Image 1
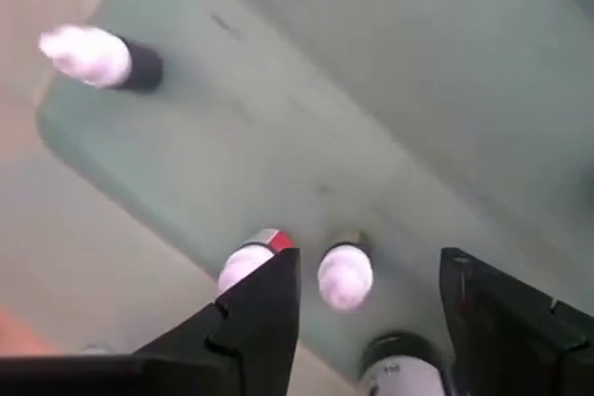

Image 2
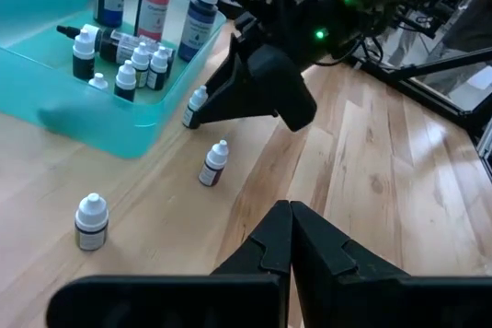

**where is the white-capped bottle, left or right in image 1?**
left

